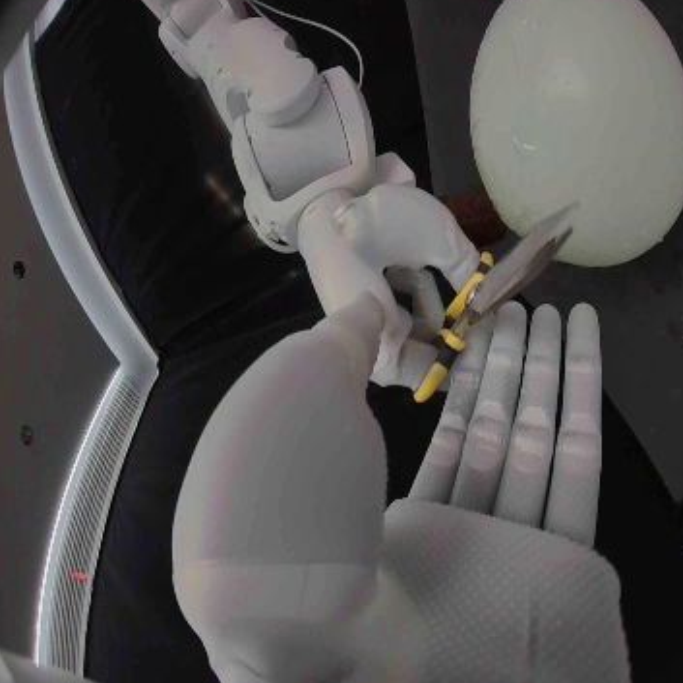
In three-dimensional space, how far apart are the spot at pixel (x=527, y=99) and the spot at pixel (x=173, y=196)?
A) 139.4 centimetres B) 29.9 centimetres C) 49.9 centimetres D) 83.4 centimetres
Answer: A) 139.4 centimetres
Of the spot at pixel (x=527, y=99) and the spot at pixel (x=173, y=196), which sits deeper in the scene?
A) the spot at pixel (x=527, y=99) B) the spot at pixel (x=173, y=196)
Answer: B) the spot at pixel (x=173, y=196)
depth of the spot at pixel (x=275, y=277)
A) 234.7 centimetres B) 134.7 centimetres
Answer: B) 134.7 centimetres
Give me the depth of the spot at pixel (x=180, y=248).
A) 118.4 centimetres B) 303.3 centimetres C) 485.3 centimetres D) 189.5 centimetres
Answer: A) 118.4 centimetres
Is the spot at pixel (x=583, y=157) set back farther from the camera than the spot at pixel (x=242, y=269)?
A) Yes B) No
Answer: B) No
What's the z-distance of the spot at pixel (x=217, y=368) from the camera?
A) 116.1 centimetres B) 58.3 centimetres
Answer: A) 116.1 centimetres
